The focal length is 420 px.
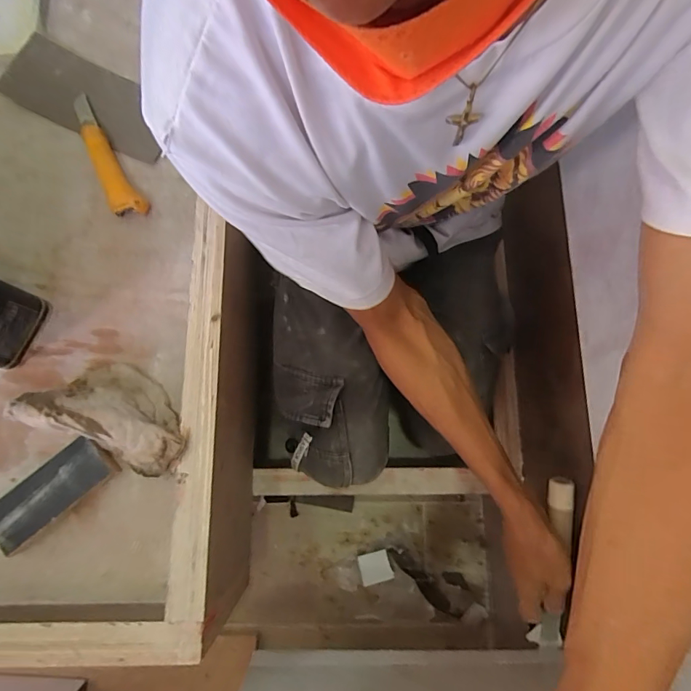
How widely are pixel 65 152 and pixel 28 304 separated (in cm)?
21.1

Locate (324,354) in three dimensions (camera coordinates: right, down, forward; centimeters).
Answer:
(-2.5, 1.1, 48.9)

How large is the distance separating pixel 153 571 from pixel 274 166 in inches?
16.40

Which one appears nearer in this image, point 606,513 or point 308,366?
point 606,513

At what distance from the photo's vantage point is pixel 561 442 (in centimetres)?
49.0

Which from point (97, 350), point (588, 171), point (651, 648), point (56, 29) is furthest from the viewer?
point (56, 29)

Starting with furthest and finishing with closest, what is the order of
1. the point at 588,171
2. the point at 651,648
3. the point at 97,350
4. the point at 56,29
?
1. the point at 56,29
2. the point at 97,350
3. the point at 588,171
4. the point at 651,648

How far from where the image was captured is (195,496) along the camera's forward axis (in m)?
0.401

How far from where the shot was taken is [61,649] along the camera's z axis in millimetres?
378

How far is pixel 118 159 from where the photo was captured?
523mm

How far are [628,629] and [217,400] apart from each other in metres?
0.354

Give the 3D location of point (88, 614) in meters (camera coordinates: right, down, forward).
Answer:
(-0.253, 0.265, 0.415)

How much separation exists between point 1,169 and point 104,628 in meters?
0.542

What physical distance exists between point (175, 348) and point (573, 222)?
1.467 ft

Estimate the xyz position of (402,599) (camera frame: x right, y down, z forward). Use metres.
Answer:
(0.099, 0.439, 0.729)

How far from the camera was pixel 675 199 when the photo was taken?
204mm

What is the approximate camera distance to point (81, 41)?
1.854 ft

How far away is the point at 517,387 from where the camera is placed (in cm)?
61.8

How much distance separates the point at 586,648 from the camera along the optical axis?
224 millimetres

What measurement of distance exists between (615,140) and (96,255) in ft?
1.826

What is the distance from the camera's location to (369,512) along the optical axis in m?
0.777

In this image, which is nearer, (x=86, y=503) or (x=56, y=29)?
(x=86, y=503)

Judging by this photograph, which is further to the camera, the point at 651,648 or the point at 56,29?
the point at 56,29
